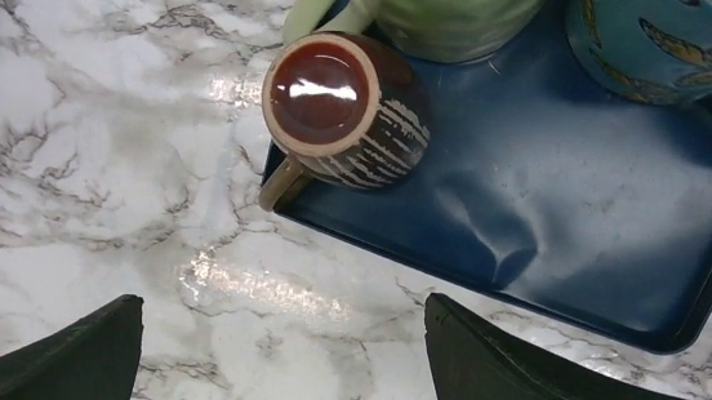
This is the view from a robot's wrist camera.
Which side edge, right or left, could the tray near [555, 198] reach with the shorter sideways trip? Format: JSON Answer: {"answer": "right"}
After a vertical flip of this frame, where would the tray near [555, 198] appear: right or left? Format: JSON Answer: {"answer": "right"}
